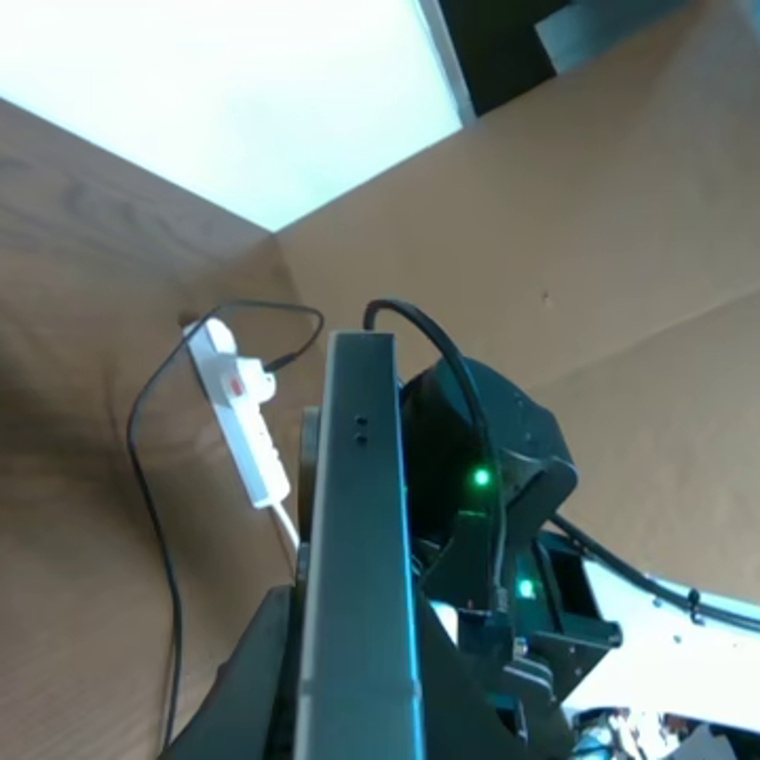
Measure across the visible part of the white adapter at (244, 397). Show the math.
Real size: about 20.5 cm
Edges: (212, 320), (285, 497)
Apparent size = sqrt((285 - 212)^2 + (497 - 320)^2) = 191 px
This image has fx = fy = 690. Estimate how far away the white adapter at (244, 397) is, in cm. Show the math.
Distance from the camera = focal length * real size / apparent size = 690 * 20.5 / 191 = 74.1 cm
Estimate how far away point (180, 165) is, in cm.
83.5
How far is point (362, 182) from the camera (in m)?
1.099
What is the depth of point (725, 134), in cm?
93.7
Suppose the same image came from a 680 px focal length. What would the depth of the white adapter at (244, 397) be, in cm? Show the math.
Distance from the camera = focal length * real size / apparent size = 680 * 20.5 / 191 = 73.0 cm
